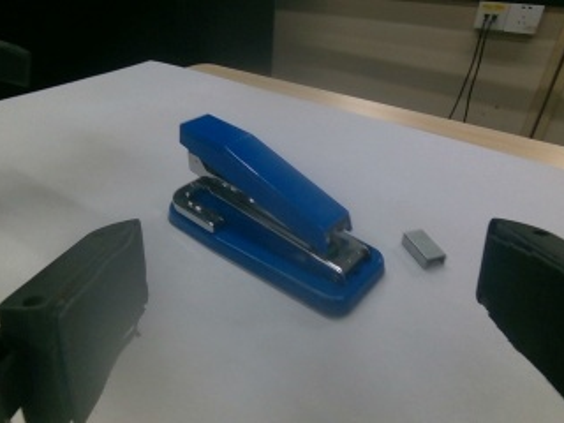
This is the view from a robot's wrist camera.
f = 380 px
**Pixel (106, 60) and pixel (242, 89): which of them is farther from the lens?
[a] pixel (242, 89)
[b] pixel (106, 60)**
b

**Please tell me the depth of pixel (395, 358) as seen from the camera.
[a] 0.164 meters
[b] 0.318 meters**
a

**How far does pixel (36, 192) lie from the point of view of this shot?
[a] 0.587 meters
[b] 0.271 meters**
b

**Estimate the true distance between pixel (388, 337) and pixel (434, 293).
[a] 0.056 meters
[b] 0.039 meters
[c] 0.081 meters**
b

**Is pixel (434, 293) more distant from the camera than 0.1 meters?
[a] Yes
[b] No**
a

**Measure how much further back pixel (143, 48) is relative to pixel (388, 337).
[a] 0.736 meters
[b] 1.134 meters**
a

